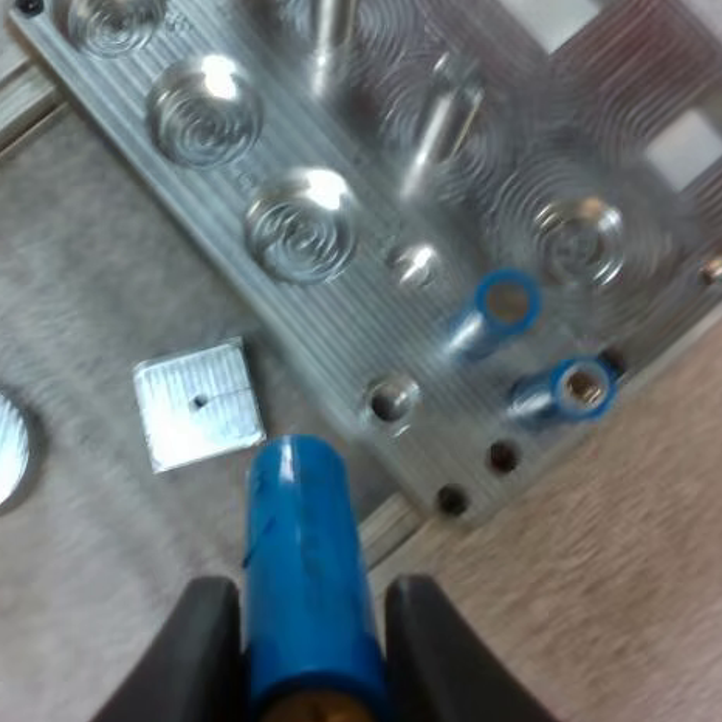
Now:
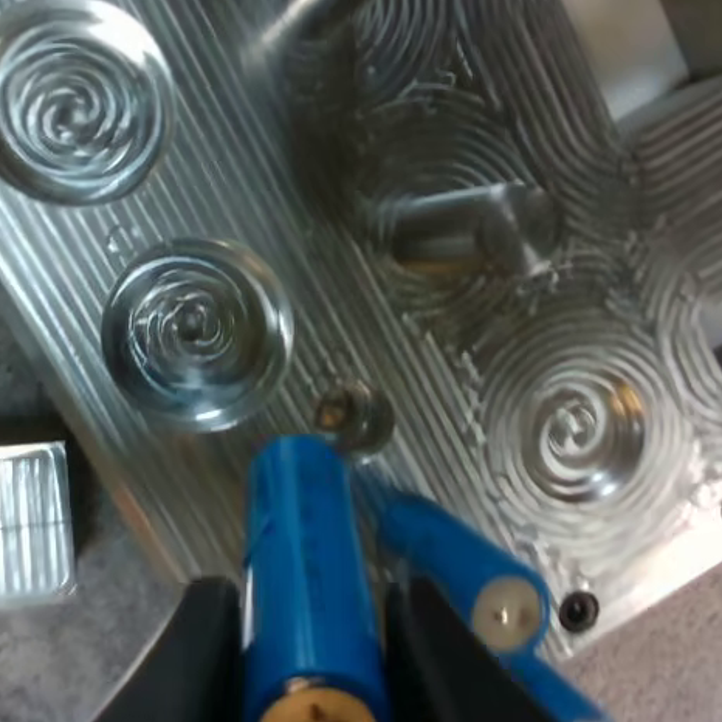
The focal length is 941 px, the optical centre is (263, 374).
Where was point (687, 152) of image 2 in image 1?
[599, 53]
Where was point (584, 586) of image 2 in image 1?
[612, 347]
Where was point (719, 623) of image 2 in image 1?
out of view
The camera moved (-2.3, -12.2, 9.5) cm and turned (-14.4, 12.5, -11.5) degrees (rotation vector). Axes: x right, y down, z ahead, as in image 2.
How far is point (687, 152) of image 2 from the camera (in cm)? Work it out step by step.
Same point in image 1: (599, 53)
Lens distortion: small
Corrected for the turn = (599, 53) rotated by (14.4, -12.5, 11.5) degrees = (490, -149)
Disparity in y = -149 - 152 = -301 px
Pixels from centre = -149 - 374 = -523 px
Depth = (focal length * move down - pixels from centre * move ahead) / disparity = (941 * (-12.2) - (-523) * 9.5) / (-301) = (-11480.2 - (-4968.5)) / (-301) = -6511.7 / (-301) = 21.6 cm
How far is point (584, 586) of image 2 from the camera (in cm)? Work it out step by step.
Same point in image 1: (612, 347)
Lens distortion: small
Corrected for the turn = (612, 347) rotated by (14.4, -12.5, 11.5) degrees = (422, 162)
Disparity in y = 162 - 586 = -424 px
Pixels from centre = 162 - 374 = -212 px
Depth = (focal length * move down - pixels from centre * move ahead) / disparity = (941 * (-12.2) - (-212) * 9.5) / (-424) = (-11480.2 - (-2014)) / (-424) = -9466.2 / (-424) = 22.3 cm
